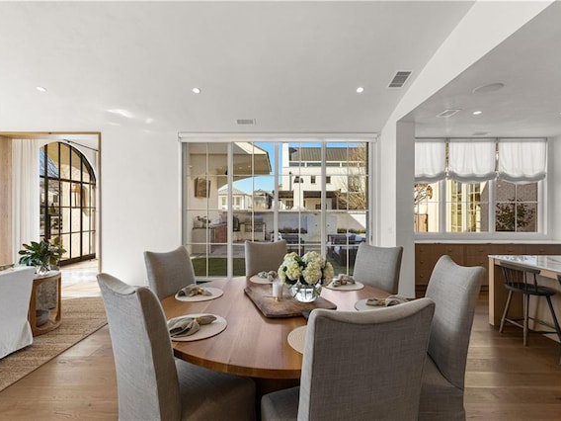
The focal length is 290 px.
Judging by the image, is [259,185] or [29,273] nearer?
[29,273]

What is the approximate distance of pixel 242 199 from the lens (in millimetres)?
4911

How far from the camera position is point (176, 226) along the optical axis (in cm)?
470

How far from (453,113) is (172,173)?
416 centimetres

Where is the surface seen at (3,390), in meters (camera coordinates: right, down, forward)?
(-2.00, 1.30, 2.07)

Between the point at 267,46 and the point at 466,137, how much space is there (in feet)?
13.1

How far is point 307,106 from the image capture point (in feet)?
13.2

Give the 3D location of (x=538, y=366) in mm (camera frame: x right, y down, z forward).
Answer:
(2150, 1295, 2437)

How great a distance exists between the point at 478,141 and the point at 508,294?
2984 mm

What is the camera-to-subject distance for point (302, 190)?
4.88 m

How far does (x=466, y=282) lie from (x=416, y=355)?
26.0 inches

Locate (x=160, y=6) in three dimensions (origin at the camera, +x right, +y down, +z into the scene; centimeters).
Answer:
(-108, -183, 259)

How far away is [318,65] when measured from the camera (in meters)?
3.27

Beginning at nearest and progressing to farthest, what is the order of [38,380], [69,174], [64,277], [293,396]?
1. [293,396]
2. [38,380]
3. [64,277]
4. [69,174]

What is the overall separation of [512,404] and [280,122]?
3927mm

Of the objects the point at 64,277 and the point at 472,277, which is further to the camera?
the point at 64,277

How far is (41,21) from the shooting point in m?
2.75

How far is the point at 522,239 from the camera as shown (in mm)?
5060

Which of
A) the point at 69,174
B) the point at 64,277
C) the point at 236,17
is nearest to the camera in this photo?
the point at 236,17

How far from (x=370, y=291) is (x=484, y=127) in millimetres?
3966

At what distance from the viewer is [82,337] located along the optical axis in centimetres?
294

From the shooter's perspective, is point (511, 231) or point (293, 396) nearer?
point (293, 396)

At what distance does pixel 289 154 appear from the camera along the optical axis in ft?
16.0
